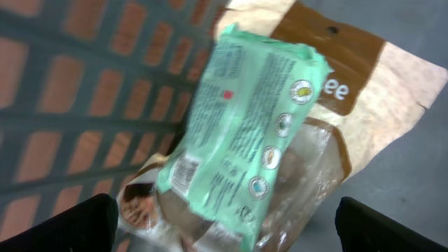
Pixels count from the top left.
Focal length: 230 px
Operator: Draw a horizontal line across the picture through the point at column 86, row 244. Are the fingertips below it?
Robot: no
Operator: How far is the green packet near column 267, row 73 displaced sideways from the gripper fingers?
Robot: 24 mm to the right
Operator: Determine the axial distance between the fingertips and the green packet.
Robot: approx. 55 mm
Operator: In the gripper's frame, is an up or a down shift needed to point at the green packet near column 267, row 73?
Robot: up
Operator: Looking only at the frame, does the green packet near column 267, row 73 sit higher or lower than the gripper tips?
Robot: higher
